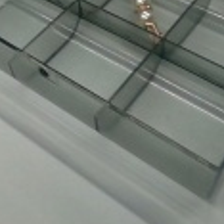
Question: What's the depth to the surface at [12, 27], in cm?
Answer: 26.9 cm

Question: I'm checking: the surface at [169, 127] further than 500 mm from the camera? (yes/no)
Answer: No

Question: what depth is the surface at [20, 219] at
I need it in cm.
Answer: 20.3 cm

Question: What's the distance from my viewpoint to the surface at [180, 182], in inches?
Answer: 8.0 in

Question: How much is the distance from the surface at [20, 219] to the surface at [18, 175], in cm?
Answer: 2.3 cm

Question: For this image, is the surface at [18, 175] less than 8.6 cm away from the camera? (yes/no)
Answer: No

